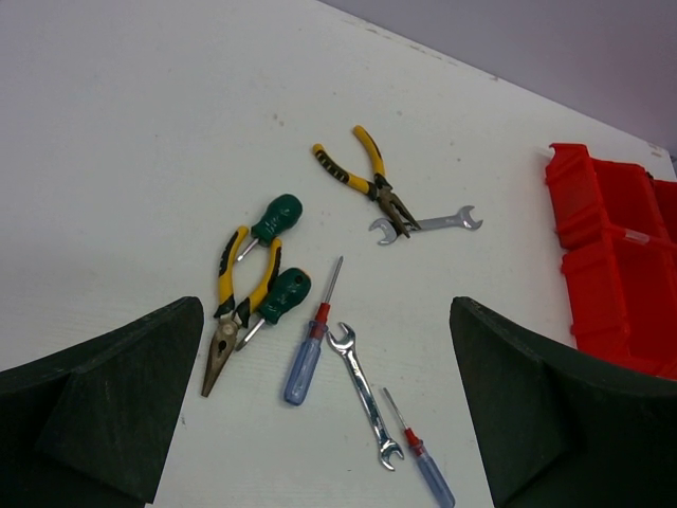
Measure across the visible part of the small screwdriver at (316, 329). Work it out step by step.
Actual size ≈ 16.2 cm
Edge pixels: (291, 403), (342, 256)
Size in the image = √((342 - 291)² + (403 - 256)²) = 156 px
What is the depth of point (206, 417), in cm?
35.2
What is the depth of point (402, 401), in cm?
42.4
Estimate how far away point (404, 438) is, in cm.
41.1
